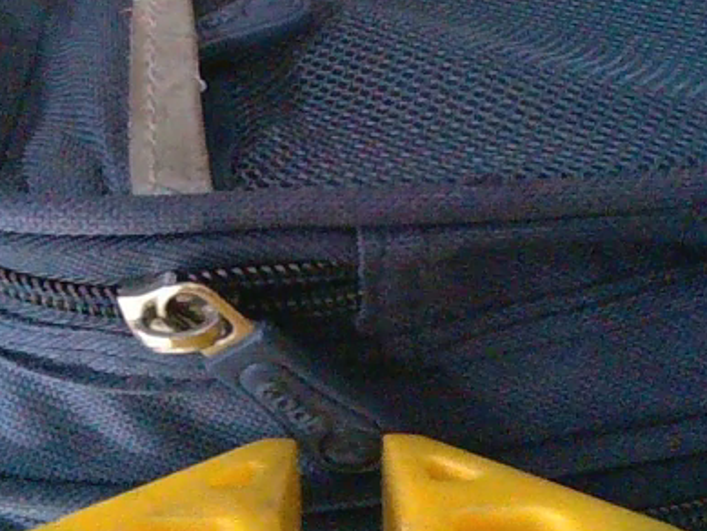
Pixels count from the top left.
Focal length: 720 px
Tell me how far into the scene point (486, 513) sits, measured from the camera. around 0.073 m
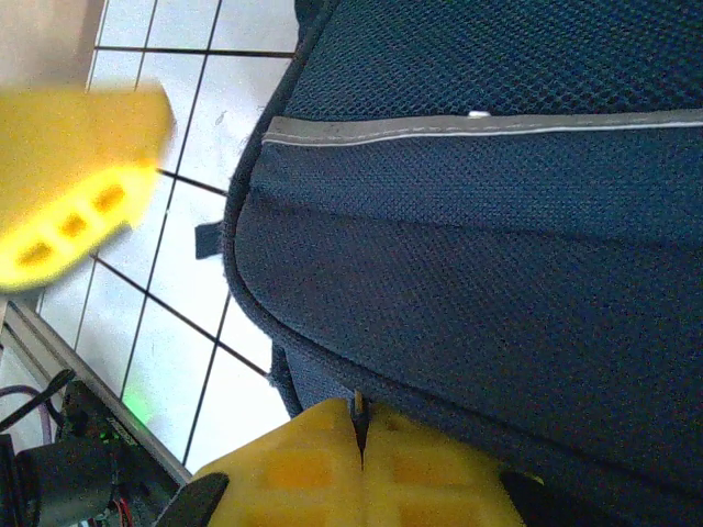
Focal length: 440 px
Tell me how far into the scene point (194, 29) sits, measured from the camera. around 0.350 m
